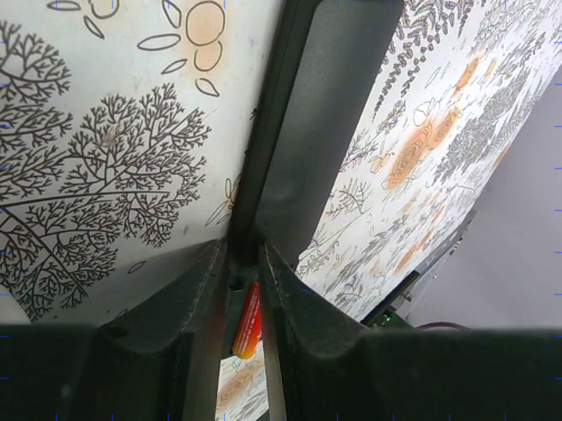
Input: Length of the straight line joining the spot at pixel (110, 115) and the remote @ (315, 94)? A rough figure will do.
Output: 6cm
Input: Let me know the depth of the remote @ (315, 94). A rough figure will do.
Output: 12cm
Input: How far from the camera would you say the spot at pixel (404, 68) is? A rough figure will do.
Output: 19cm
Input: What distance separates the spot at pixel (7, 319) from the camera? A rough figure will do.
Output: 8cm
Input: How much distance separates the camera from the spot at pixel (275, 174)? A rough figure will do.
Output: 13cm
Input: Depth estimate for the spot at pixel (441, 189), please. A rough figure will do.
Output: 40cm
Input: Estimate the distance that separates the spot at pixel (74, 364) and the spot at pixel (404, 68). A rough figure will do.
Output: 18cm
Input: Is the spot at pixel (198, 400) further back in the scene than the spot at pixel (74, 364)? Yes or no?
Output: yes
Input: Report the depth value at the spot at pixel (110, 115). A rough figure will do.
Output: 9cm
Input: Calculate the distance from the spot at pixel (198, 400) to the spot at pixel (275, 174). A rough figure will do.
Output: 8cm
